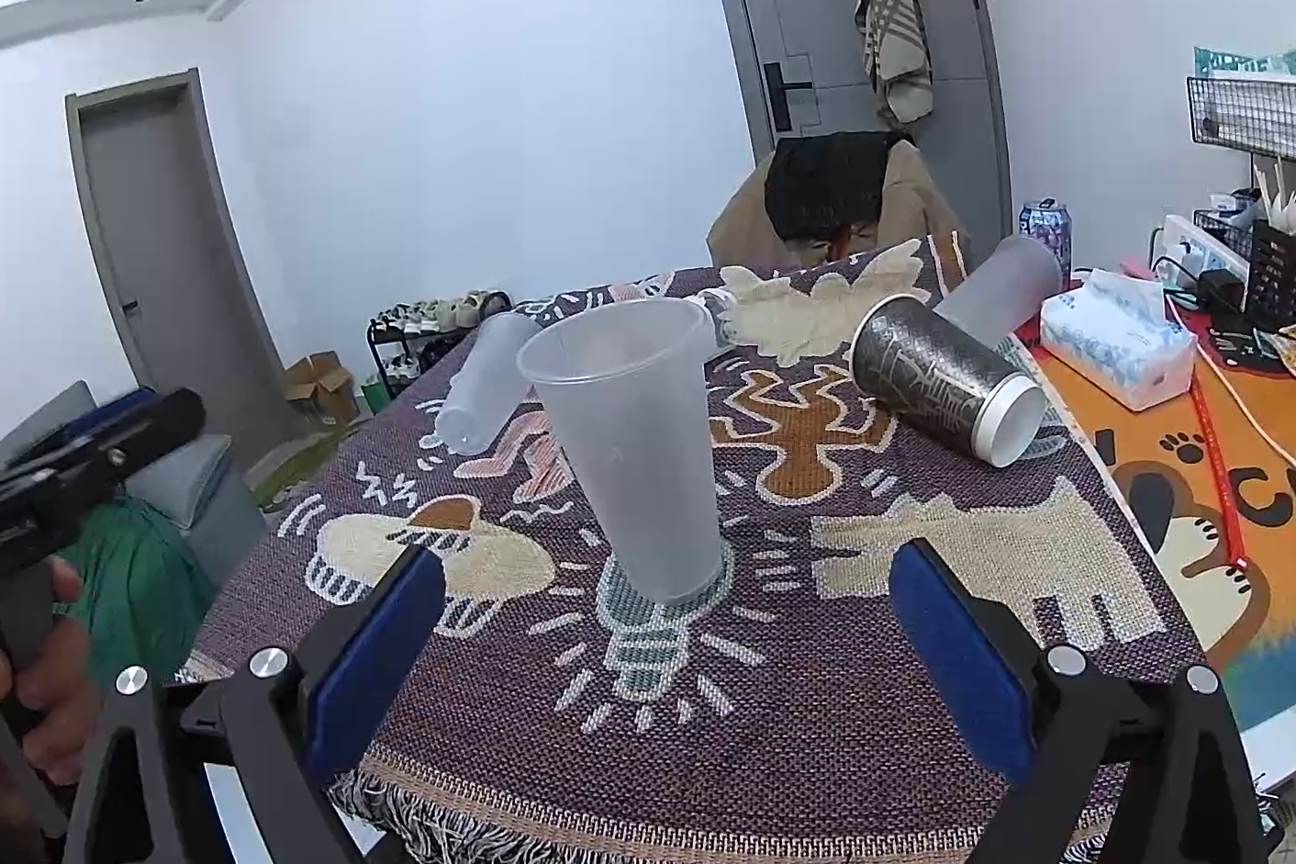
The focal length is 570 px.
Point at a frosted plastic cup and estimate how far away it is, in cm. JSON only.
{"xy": [616, 376], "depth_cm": 22.6}
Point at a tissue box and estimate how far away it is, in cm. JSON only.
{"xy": [1105, 331], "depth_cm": 36.7}
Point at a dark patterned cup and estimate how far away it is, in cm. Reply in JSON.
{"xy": [911, 360], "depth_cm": 36.6}
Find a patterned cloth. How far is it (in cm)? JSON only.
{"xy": [754, 757], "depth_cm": 20.4}
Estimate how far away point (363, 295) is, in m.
2.360
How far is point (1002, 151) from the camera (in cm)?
159.8
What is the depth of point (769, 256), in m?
1.235
